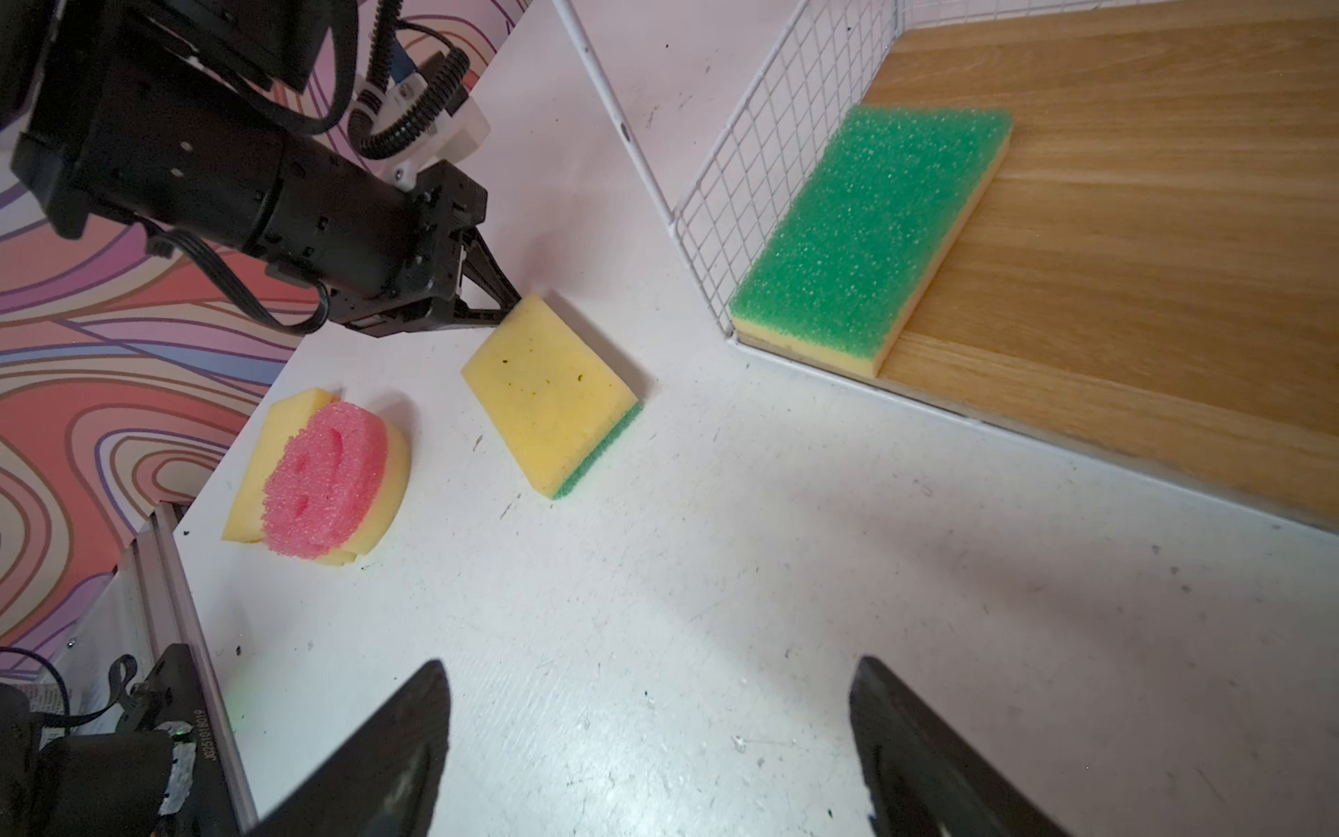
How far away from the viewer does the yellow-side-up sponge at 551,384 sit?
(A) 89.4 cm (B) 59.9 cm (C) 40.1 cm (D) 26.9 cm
D
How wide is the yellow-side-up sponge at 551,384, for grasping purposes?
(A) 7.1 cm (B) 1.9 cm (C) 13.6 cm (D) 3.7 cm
A
